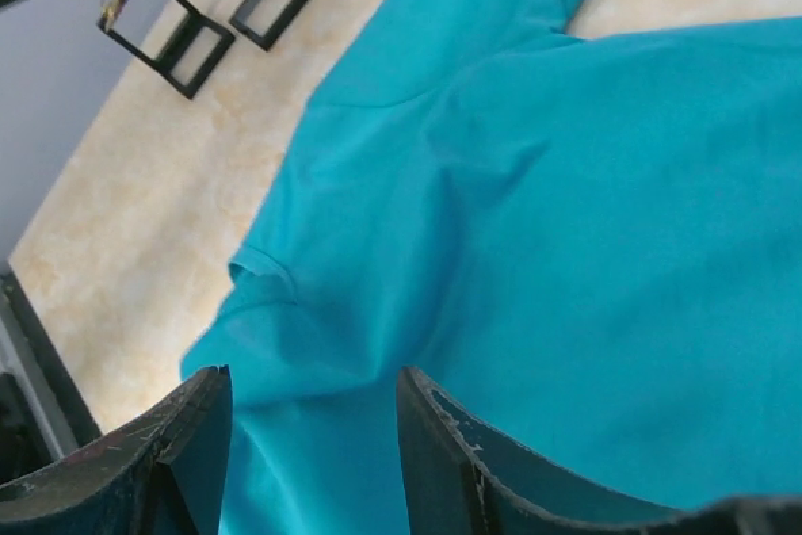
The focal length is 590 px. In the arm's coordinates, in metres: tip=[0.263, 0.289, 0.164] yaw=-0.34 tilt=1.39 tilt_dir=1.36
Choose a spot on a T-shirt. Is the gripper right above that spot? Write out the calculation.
T-shirt: pixel (577, 222)
Going straight down, the gripper lands at: (508, 472)
Offset right in the picture ≈ 0.052 m
Offset up in the picture ≈ 0.108 m
Picture right, in the arm's axes = (cos(yaw), sin(yaw)) = (cos(-0.34), sin(-0.34)) = (0.943, -0.333)
Picture up, in the arm's axes = (-sin(yaw), cos(yaw)) = (0.333, 0.943)
Move = offset right · picture right + offset up · picture up = 0.052 · (0.943, -0.333) + 0.108 · (0.333, 0.943) = (0.085, 0.085) m
New position = tip + move = (0.263, 0.289) + (0.085, 0.085) = (0.348, 0.374) m
Distance to move = √(0.085² + 0.085²) = 0.120 m
Lined up (within 0.02 m)? 0.120 ≥ 0.02, so no
